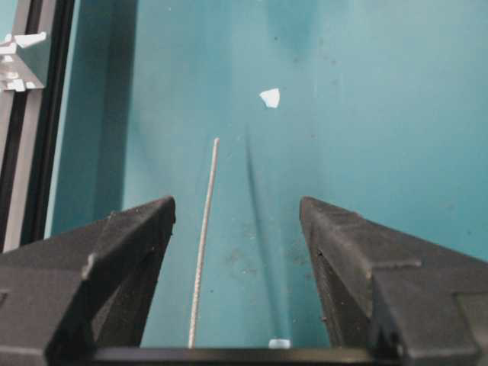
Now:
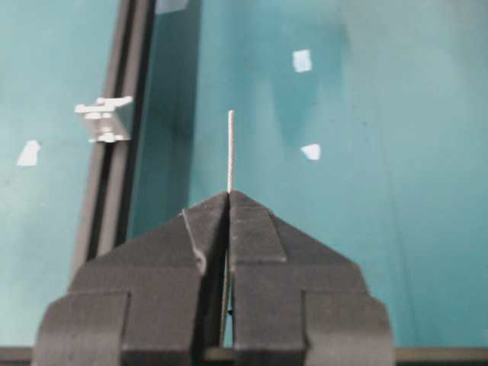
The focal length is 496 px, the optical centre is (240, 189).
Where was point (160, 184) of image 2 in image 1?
[91, 137]
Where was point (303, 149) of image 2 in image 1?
[262, 93]
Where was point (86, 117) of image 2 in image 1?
out of view
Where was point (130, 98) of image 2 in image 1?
[44, 34]
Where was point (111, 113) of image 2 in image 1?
[15, 56]
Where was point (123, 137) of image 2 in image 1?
[34, 85]
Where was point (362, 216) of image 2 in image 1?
[327, 177]
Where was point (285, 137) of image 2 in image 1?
[239, 80]
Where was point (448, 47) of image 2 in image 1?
out of view
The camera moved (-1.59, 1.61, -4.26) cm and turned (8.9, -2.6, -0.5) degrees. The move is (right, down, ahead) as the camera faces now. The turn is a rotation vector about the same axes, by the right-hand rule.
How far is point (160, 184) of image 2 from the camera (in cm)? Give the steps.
Match in image 1: (91, 137)
Lens distortion: small
With the camera's turn undone = (91, 137) rotated by (-8.9, 2.6, 0.5) degrees = (116, 213)
Disparity in x = 116 - 160 = -44 px
Pixels from centre = 116 - 240 = -124 px
Depth = (focal length * move right - pixels from centre * move ahead) / disparity = (496 * (-1.59) - (-124) * (-4.26)) / (-44) = (-788.64 - 528.24) / (-44) = -1316.88 / (-44) = 29.9 cm
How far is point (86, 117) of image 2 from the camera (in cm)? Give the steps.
Match in image 1: out of view, so can't triangulate
Estimated depth ~ 25.0 cm
